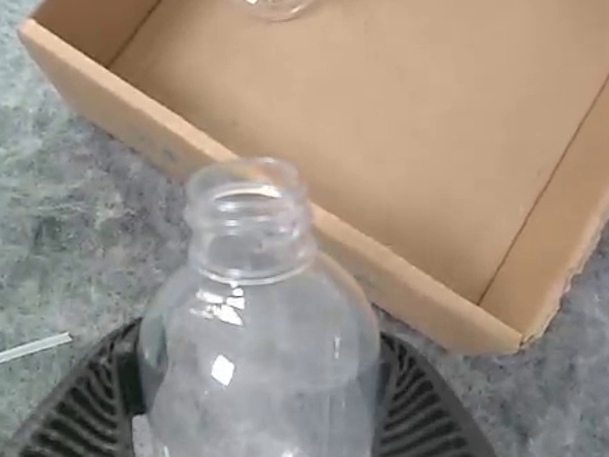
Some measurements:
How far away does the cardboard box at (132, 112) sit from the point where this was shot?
About 169 millimetres
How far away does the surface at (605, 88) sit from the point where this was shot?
About 228 millimetres
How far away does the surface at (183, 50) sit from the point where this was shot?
About 229 millimetres
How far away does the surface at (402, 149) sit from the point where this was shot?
About 225 millimetres
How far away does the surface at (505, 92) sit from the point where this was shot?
About 232 millimetres
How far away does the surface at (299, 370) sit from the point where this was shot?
About 111 millimetres
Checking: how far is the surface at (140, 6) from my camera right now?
About 223 millimetres
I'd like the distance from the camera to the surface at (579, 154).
About 209 millimetres
